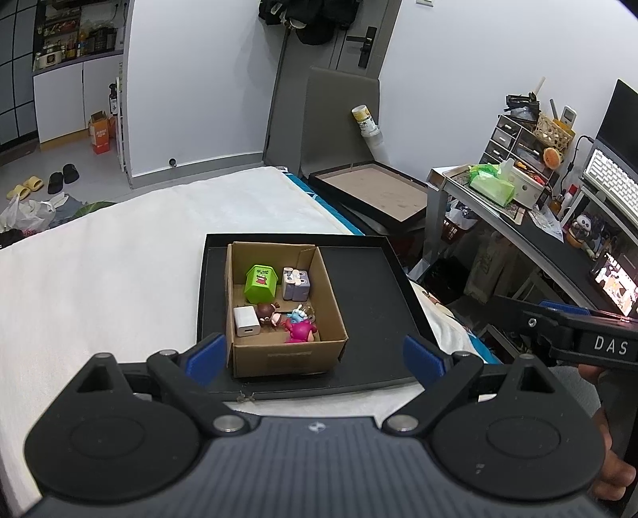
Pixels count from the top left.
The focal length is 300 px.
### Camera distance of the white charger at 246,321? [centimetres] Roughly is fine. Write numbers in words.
Forty-six centimetres.

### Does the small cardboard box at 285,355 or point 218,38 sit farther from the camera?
Point 218,38.

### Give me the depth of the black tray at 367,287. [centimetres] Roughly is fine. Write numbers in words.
Sixty-two centimetres.

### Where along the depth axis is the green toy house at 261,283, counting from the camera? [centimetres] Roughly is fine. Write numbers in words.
Forty-nine centimetres.

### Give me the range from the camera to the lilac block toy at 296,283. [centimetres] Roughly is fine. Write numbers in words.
Fifty-two centimetres.

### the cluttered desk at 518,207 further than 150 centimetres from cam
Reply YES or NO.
NO.

